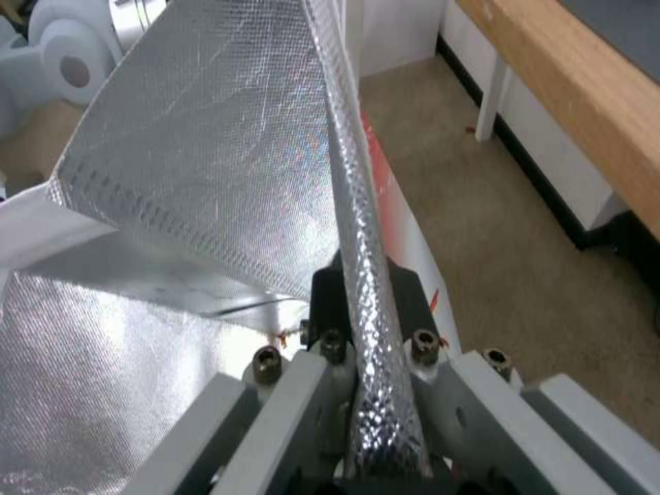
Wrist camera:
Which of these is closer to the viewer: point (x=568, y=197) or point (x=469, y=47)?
point (x=568, y=197)
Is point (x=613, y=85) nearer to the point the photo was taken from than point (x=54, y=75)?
yes
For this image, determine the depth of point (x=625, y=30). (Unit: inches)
8.2
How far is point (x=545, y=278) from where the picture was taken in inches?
37.6
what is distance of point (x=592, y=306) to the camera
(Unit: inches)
35.5
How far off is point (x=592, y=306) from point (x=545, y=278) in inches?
4.9
